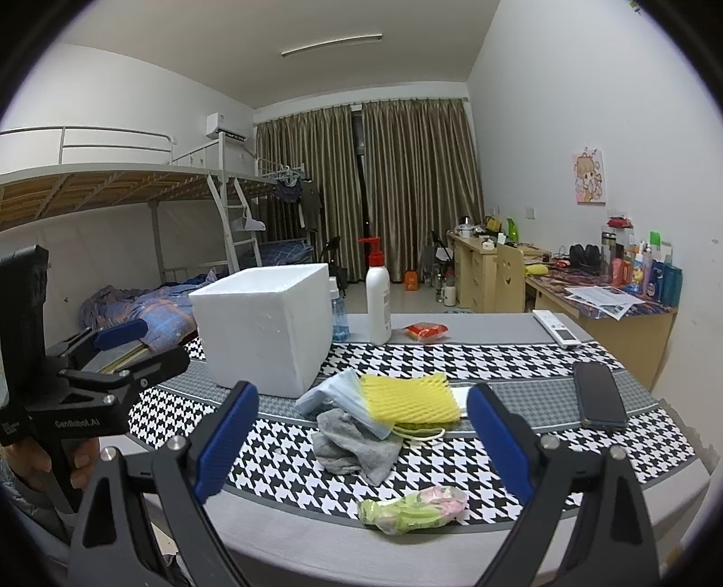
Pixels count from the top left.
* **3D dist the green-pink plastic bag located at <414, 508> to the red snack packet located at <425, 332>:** 0.37 meters
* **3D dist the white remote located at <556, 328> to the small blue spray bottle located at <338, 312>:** 0.46 meters
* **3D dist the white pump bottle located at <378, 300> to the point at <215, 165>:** 3.57 meters
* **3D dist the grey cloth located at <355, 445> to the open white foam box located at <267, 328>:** 0.18 meters
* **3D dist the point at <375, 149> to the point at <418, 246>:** 1.54 meters
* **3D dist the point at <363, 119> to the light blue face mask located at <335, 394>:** 4.14 meters
